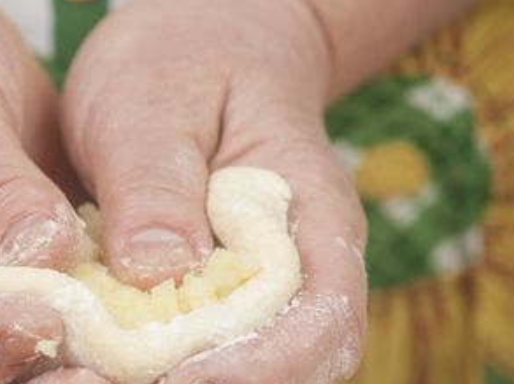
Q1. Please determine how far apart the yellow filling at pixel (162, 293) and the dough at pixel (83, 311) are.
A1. about 0.025 metres

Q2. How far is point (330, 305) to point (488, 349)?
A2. about 0.170 metres

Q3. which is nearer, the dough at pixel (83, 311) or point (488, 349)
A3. the dough at pixel (83, 311)

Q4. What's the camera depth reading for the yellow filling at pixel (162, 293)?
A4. about 0.424 metres

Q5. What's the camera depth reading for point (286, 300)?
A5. about 0.421 metres

